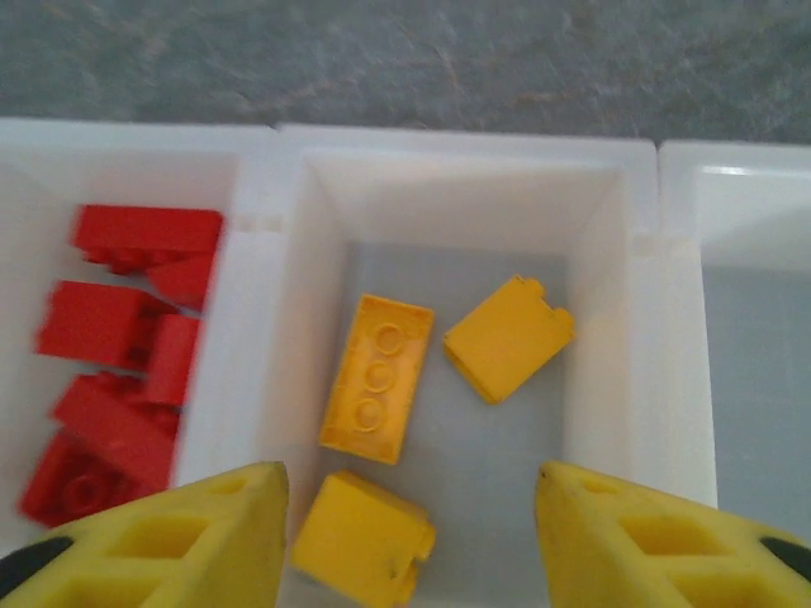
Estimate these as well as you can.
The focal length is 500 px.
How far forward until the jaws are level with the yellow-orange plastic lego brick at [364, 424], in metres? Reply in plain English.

Approx. 0.084m.

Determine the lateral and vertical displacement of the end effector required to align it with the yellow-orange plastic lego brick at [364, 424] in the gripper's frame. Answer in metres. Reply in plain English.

It's 0.018m to the left and 0.056m down.

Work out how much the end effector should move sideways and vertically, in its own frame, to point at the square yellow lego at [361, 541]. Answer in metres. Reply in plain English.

Move 0.017m to the left and 0.075m down.

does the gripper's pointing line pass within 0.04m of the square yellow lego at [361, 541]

no

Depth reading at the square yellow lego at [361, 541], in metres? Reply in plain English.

Around 0.168m.

